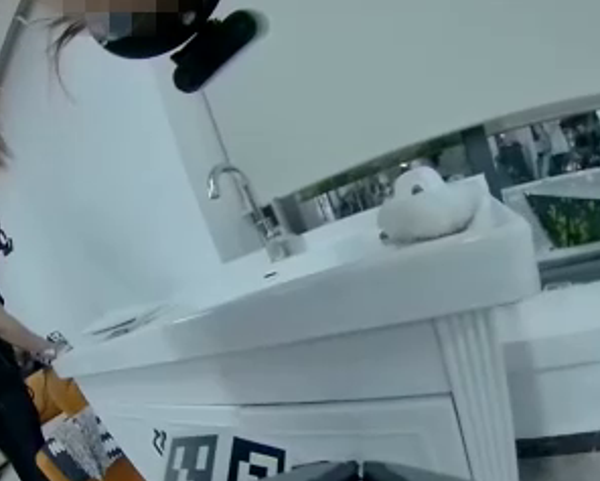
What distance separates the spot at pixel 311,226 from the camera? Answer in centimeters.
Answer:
140.8cm.
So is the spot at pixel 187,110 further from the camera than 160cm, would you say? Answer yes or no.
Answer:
No.
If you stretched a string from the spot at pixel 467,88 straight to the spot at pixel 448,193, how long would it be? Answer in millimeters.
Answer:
530mm.
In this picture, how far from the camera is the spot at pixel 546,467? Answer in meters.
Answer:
0.536m.
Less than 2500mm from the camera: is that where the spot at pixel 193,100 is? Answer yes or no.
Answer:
Yes.
